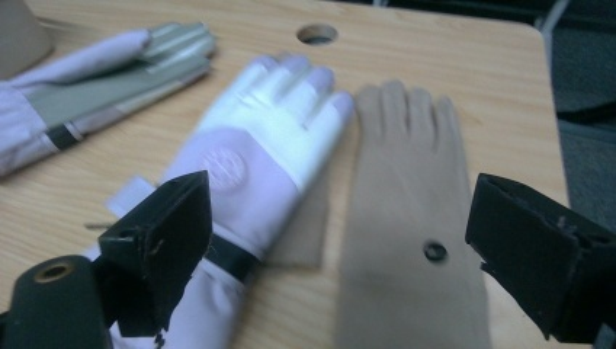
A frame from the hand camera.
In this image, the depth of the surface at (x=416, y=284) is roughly 18.9 centimetres.
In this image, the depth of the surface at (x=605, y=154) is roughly 105.7 centimetres.
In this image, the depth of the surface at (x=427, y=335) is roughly 17.3 centimetres.
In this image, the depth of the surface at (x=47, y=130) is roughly 26.2 centimetres.
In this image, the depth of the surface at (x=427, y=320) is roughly 17.7 centimetres.
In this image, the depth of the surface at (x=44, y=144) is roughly 26.4 centimetres.
